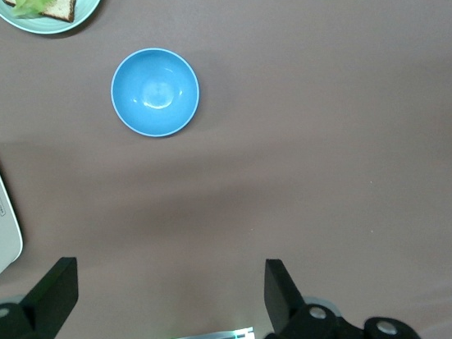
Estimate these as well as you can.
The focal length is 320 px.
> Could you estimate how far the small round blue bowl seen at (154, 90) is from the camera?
approx. 20.6 inches
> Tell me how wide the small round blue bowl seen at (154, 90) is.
approx. 5.4 inches
